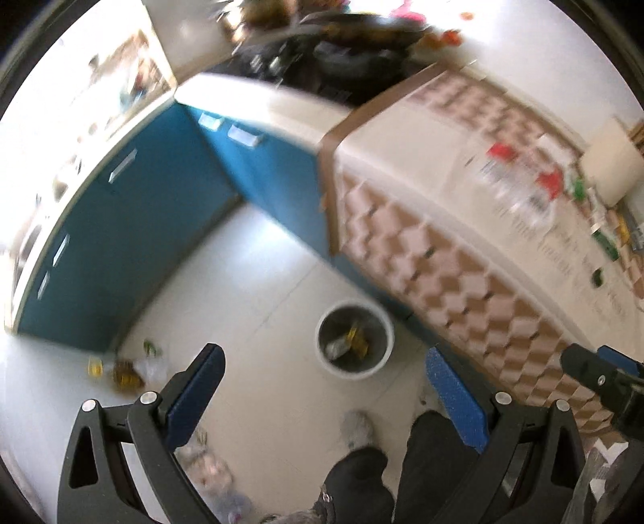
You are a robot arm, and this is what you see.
- What's the distance between the round white bin located at x=355, y=339 and the point at x=211, y=456?
- ~0.887 m.
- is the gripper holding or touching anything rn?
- No, there's nothing between the jaws.
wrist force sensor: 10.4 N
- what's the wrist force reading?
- 10.4 N
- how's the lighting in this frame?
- It's bright, with the top edge washed out by strong light.
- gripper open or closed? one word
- Open
